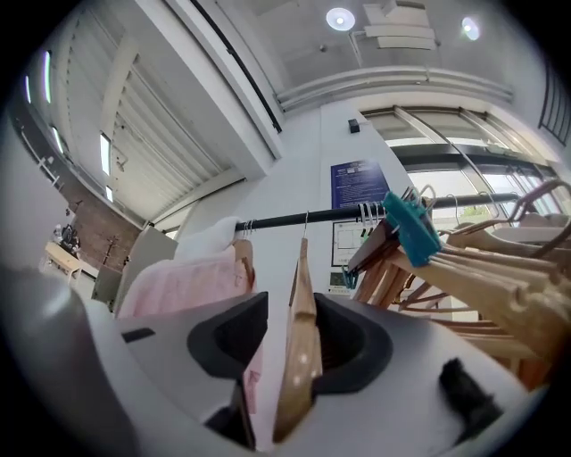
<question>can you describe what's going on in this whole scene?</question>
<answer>a gripper is closed around a wooden hanger that's on a dark clothes rail, in a big room with white walls. there are more wooden hangers bunched up on the right and some pink and white fabric hanging on the left. windows, ceiling lights and a blue poster are visible behind it all.</answer>
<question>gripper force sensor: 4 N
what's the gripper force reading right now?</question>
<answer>the gripper force sensor reads 4 N.</answer>
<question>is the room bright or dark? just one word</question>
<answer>bright</answer>
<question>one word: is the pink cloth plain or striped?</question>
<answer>plain</answer>
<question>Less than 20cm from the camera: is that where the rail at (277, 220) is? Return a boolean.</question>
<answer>false</answer>
